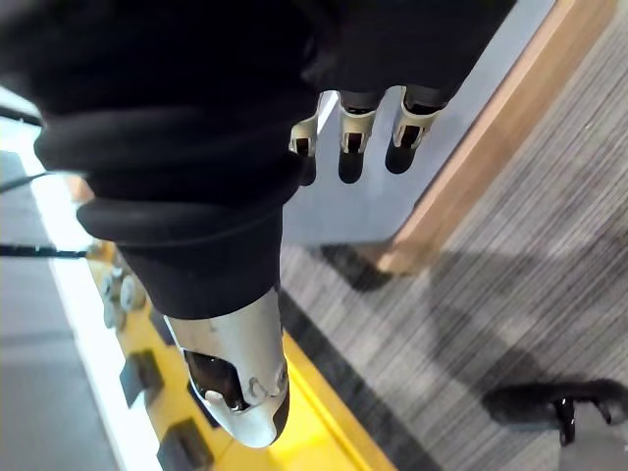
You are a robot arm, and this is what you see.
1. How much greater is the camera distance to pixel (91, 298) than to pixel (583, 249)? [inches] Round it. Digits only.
21
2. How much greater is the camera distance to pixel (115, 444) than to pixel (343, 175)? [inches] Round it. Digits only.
24
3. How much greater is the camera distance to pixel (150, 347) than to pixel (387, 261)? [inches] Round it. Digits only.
9
